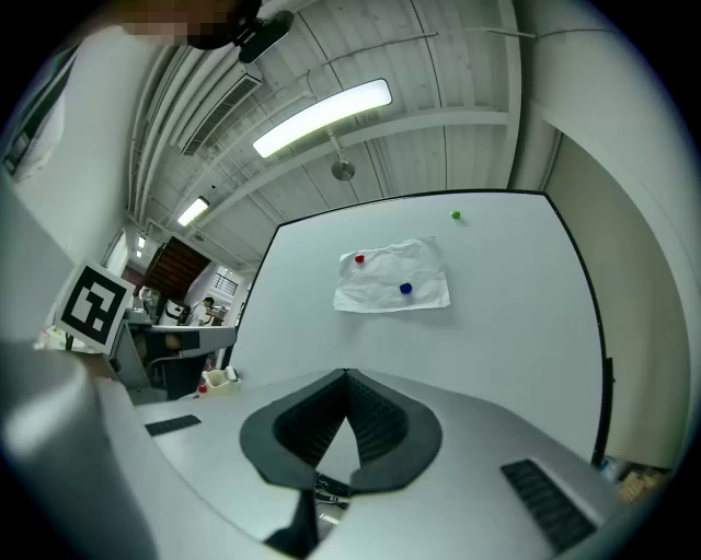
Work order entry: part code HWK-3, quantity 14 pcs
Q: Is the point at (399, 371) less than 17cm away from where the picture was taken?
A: No
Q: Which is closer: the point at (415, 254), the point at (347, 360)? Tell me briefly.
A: The point at (347, 360), I think.
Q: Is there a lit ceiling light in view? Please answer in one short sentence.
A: Yes, a lit ceiling light is in view.
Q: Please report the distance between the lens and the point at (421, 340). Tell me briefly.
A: Maybe 34.8cm.
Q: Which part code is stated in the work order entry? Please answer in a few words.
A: HWK-3
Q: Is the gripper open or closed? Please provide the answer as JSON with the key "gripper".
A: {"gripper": "closed"}
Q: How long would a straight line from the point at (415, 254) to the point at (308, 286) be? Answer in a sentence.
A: I'd say 35.7cm.
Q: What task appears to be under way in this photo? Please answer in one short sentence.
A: The gripper appears to be working at a whiteboard, either putting up or taking down a sheet of paper held by magnets.
